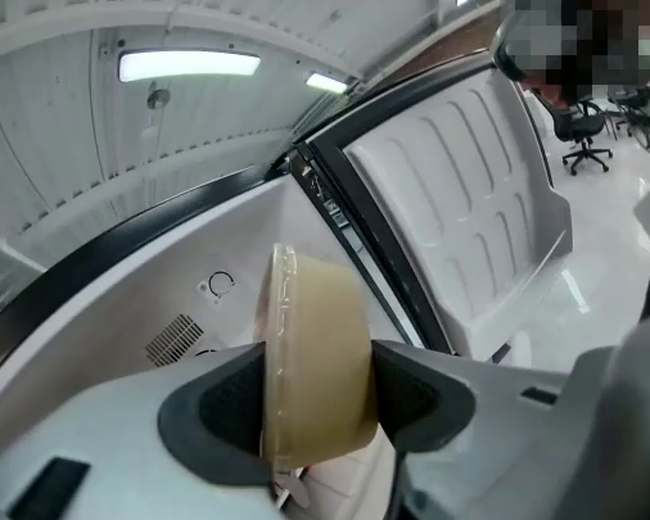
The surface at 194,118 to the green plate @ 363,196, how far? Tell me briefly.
I don't see the green plate anywhere in the frame.
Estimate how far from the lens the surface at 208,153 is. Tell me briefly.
Somewhere near 252.4 cm.
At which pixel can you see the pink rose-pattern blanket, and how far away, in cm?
I don't see a pink rose-pattern blanket.
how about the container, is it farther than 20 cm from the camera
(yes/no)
No
